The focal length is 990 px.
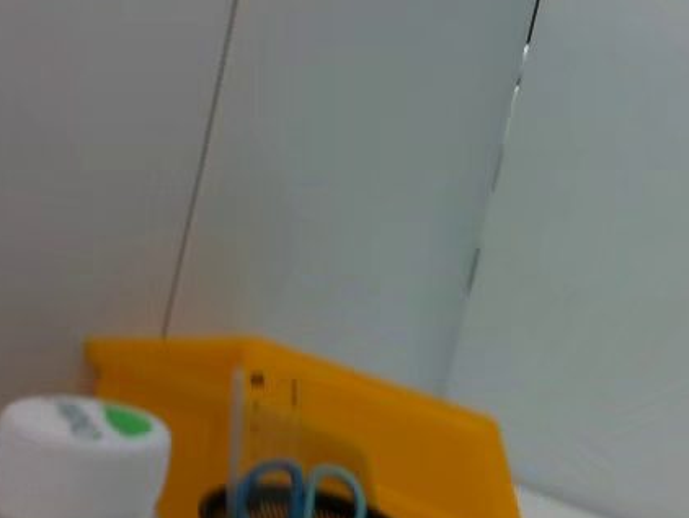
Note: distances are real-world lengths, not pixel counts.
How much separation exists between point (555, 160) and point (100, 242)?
487 millimetres

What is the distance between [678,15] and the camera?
83.7 cm

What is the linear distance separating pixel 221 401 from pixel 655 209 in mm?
482

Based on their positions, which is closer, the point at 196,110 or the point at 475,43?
the point at 196,110

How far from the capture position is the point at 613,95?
2.831ft

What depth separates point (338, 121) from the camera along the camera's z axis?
2.216ft

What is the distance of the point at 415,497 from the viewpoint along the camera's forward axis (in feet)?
1.860

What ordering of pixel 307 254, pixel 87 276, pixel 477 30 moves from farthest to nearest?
pixel 477 30
pixel 307 254
pixel 87 276

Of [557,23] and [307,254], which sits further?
[557,23]

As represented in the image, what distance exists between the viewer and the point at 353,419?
598 millimetres

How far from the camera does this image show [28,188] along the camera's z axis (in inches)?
18.96

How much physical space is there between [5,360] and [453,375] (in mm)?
487

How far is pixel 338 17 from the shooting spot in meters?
0.650

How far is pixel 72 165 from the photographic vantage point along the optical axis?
0.500m

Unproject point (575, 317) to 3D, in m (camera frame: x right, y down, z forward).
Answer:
(0.204, 0.052, 0.870)

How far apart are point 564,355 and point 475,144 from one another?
203 mm

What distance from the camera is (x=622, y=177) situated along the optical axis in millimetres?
854

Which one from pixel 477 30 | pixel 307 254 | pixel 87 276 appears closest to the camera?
pixel 87 276

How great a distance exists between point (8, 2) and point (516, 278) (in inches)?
22.00

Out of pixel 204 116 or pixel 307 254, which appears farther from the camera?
pixel 307 254

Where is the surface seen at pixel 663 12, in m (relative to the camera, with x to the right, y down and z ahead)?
(0.273, -0.212, 0.844)

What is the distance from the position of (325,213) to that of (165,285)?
15.1 cm

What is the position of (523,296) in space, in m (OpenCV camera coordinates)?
(0.162, 0.034, 0.896)
